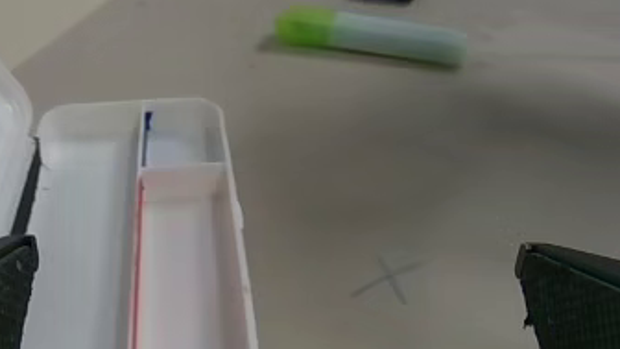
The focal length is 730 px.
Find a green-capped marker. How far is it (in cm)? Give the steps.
Pixel: (369, 32)
Edges: (276, 23), (466, 49)
Size in the image = √((466 − 276)² + (49 − 23)²) = 192 px
True size ≈ 10.3 cm
Distance = focal length × true size / size in the image = 730 × 10.3 / 192 = 39.2 cm
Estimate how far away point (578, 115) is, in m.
0.334
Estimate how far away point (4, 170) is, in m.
0.276
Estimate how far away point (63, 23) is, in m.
0.440
